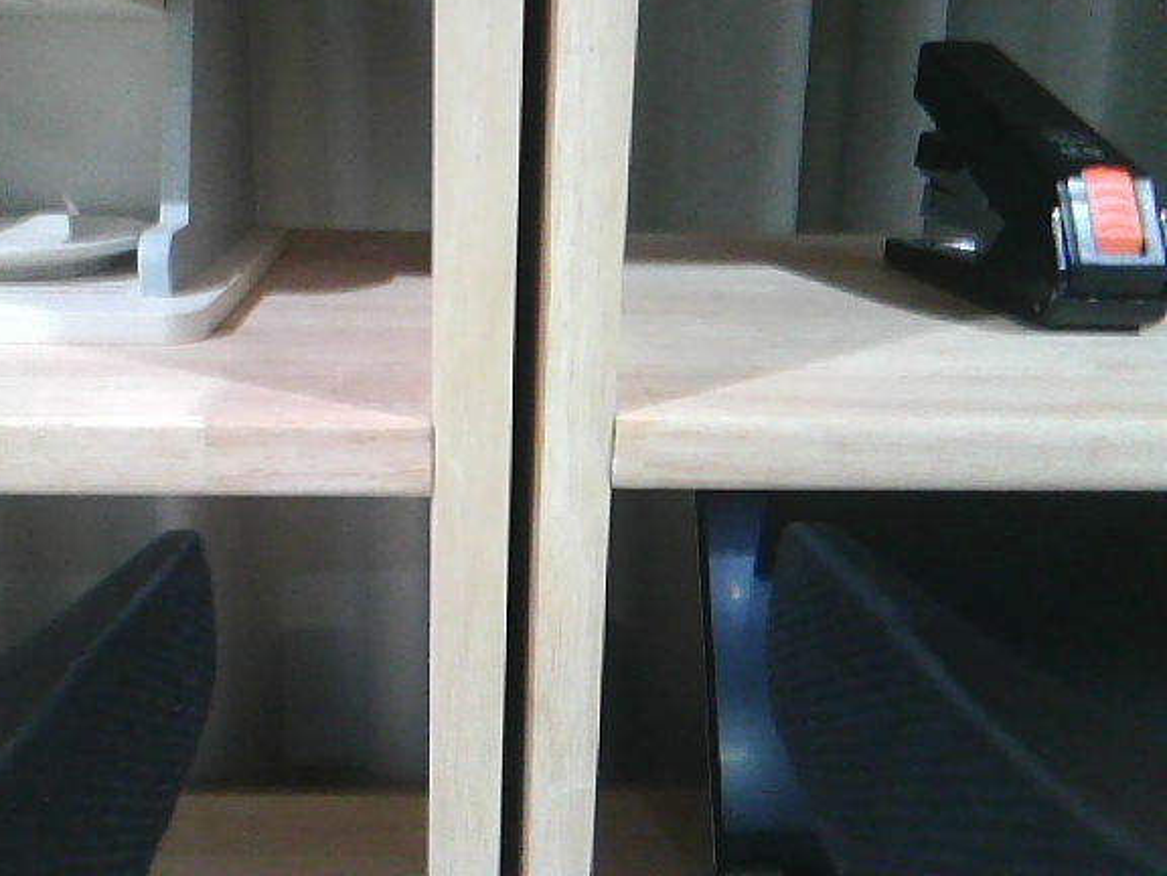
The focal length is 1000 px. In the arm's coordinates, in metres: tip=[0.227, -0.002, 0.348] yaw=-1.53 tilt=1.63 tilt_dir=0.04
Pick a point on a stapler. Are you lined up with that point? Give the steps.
Stapler: at (1036, 187)
Where the gripper would land if lowered straight down: (493, 728)
Offset right in the image ~ 0.192 m
Offset up in the image ~ 0.242 m
Image right, in the arm's axes = (cos(yaw), sin(yaw)) = (cos(-1.53), sin(-1.53)) = (0.041, -0.999)
Image up, in the arm's axes = (-sin(yaw), cos(yaw)) = (0.999, 0.041)
Move = offset right * image right + offset up * image up = 0.192 * (0.041, -0.999) + 0.242 * (0.999, 0.041) = (0.250, -0.182) m
New position = tip + move = (0.227, -0.002) + (0.250, -0.182) = (0.477, -0.184) m
Distance to move = sqrt(0.250**2 + (-0.182)**2) = 0.309 m
Lined up (within 0.02 m)? 0.309 >= 0.02, so no
